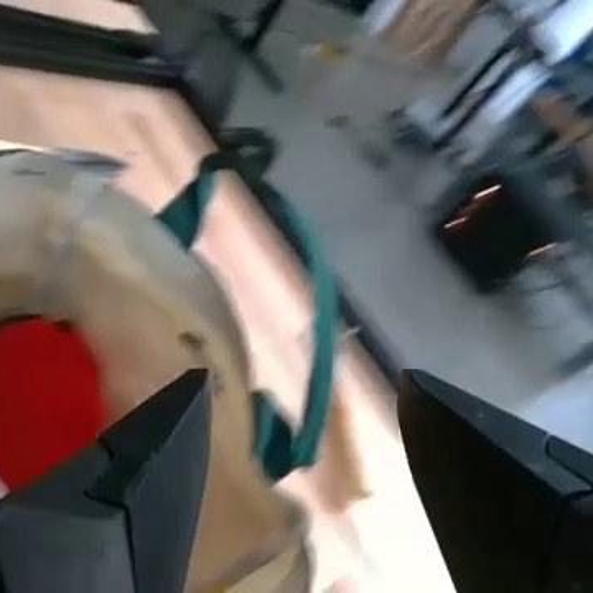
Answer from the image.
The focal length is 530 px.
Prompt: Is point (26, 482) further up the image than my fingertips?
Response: no

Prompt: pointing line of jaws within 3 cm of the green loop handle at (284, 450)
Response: no

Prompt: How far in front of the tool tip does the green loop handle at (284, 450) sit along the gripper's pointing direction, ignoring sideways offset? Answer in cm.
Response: 5.6

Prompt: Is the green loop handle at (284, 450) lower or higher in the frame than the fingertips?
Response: lower

